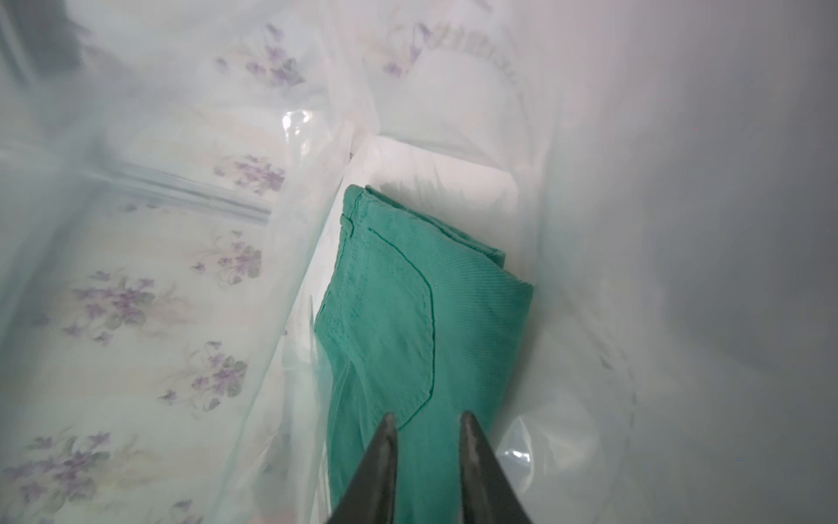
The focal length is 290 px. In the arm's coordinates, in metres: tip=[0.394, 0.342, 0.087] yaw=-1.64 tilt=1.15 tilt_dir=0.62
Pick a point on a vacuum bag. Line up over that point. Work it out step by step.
Vacuum bag: at (567, 386)
Spot straight below the gripper: (560, 409)
Offset right in the image ≈ 0.004 m
Offset up in the image ≈ 0.010 m
Image right, in the arm's axes = (cos(yaw), sin(yaw)) = (cos(-1.64), sin(-1.64)) = (-0.069, -0.998)
Image up, in the arm's axes = (-sin(yaw), cos(yaw)) = (0.998, -0.069)
Move = offset right * image right + offset up * image up = 0.004 * (-0.069, -0.998) + 0.010 * (0.998, -0.069) = (0.010, -0.005) m
Goal = tip + move = (0.394, 0.342) + (0.010, -0.005) = (0.404, 0.337) m
Distance to move = sqrt(0.010^2 + (-0.005)^2) = 0.011 m
Lined up before moving (within 0.02 m)? 0.011 < 0.02, so yes
